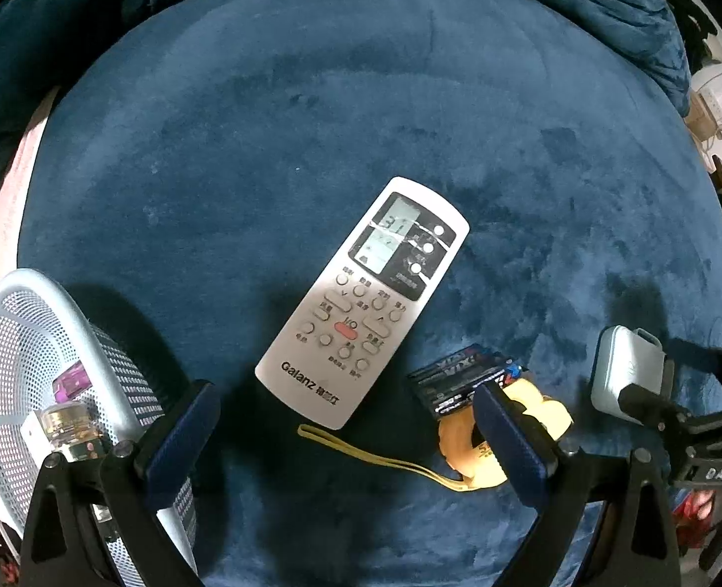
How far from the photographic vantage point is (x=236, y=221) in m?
0.173

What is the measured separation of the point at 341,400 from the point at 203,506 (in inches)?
4.77

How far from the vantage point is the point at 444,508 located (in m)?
0.148

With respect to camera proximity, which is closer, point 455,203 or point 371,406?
point 371,406

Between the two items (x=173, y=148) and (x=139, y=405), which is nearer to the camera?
(x=139, y=405)

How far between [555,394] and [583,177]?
17.2 centimetres

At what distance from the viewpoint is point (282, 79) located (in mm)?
194

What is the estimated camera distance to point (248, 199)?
0.176 meters

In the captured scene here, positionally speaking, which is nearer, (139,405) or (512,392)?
(139,405)

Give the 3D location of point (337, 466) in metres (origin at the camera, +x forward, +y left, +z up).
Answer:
(0.151, 0.012, -0.097)

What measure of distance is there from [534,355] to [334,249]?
0.458ft

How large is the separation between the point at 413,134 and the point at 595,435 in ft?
0.837

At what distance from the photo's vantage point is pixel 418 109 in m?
0.192

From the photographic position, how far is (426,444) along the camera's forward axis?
156 mm

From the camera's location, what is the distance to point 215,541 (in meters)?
0.134

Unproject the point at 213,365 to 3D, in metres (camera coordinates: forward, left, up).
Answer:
(0.158, 0.085, -0.042)

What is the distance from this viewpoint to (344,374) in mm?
150

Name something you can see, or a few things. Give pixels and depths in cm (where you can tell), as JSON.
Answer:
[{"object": "pale blue mesh basket", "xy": [102, 362]}, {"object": "small jar", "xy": [70, 427]}, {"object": "white Galanz air-conditioner remote", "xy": [362, 300], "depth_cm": 15.7}, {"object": "yellow tape measure", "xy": [465, 442], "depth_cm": 13.9}, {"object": "dark blue plush blanket", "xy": [300, 114], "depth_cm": 18.8}]
